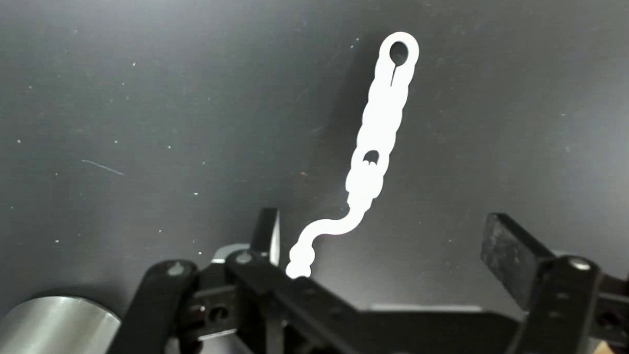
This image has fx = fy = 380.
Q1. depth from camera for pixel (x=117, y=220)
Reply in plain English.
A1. It's roughly 0.255 m from the lens.

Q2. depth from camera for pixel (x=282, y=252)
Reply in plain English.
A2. It's roughly 0.272 m from the lens.

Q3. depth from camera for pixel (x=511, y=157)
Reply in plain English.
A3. It's roughly 0.261 m from the lens.

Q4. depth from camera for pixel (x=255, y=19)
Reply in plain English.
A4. It's roughly 0.218 m from the lens.

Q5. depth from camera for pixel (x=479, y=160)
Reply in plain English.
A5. It's roughly 0.260 m from the lens.

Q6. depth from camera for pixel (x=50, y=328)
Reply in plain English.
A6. It's roughly 0.242 m from the lens.

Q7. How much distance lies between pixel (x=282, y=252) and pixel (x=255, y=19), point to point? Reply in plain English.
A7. About 0.154 m apart.

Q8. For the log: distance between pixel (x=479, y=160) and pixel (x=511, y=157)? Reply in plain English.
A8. roughly 0.022 m

